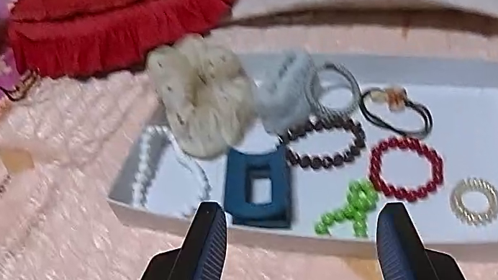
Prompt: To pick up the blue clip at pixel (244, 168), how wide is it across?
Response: 49mm

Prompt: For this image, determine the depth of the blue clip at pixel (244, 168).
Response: 343mm

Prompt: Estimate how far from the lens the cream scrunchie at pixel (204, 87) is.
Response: 415mm

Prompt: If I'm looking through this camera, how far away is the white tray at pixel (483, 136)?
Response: 376mm

